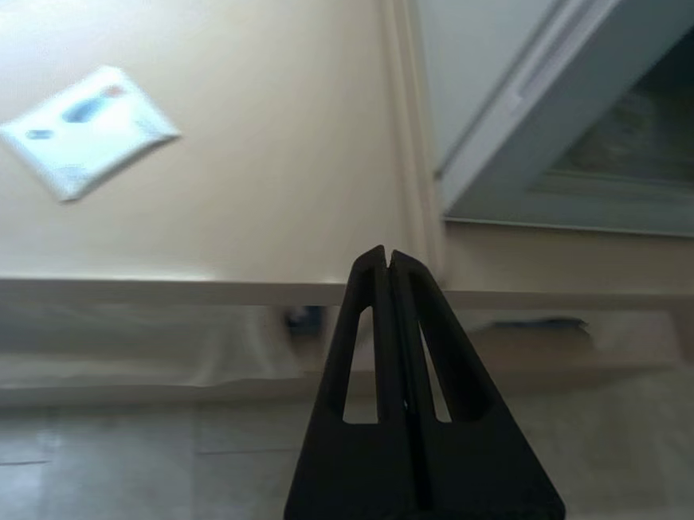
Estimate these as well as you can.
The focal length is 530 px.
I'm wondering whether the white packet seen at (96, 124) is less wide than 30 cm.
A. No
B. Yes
B
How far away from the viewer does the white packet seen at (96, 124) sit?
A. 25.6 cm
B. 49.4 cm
B
